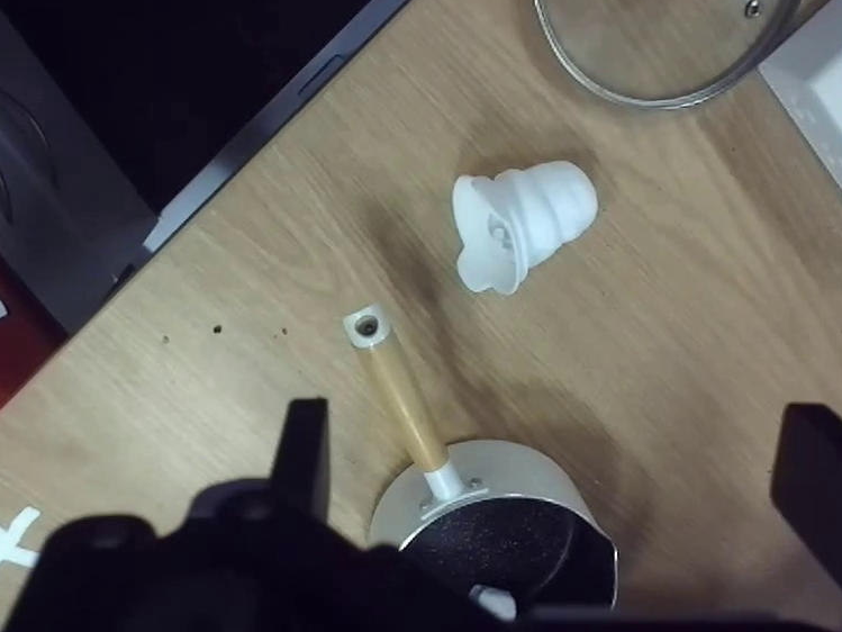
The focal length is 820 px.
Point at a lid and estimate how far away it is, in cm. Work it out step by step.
Position in the image: (640, 19)
Endpoints: (537, 15), (794, 15)
Apparent size = 794 - 537 = 257 px
Actual size ≈ 16.2 cm
Distance from the camera = focal length * actual size / apparent size = 820 * 16.2 / 257 = 51.7 cm
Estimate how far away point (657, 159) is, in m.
0.545
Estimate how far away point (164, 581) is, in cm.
10.8
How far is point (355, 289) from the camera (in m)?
0.555
